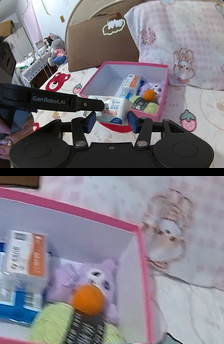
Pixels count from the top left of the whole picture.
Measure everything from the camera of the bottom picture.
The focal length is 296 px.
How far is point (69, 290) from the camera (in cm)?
40.2
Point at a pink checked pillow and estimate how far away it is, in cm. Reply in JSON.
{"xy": [192, 177], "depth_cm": 43.9}
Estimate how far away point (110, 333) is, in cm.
33.9
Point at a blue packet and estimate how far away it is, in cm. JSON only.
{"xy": [10, 300], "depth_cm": 36.8}
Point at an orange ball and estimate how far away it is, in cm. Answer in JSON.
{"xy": [89, 298], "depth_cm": 37.4}
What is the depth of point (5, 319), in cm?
37.2
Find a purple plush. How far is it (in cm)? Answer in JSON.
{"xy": [93, 276], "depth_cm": 41.8}
